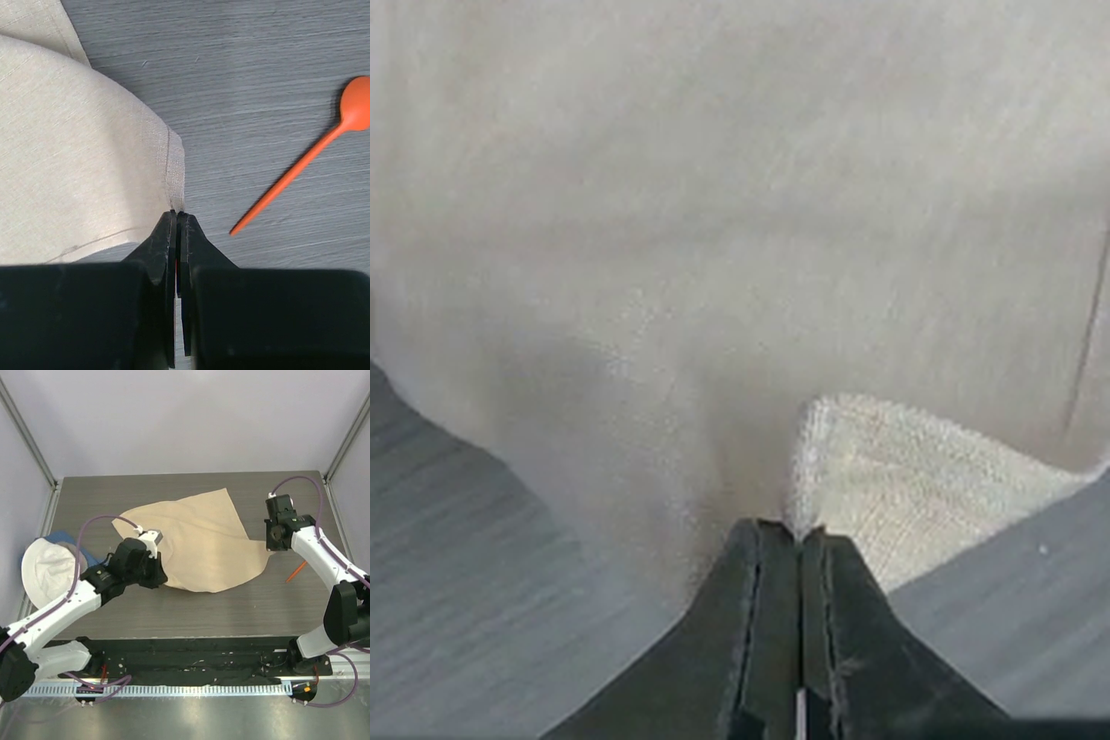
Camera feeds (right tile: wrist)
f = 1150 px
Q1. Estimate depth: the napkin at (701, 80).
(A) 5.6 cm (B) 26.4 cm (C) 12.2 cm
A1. B

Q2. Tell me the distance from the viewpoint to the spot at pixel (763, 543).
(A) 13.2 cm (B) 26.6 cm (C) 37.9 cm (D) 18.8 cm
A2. A

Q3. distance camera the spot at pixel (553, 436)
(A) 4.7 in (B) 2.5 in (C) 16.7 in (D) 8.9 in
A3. D

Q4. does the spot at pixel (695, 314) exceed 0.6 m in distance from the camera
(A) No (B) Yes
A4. A

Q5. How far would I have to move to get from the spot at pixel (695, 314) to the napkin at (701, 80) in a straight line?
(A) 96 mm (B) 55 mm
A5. B

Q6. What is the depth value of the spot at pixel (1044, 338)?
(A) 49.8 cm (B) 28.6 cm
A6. B

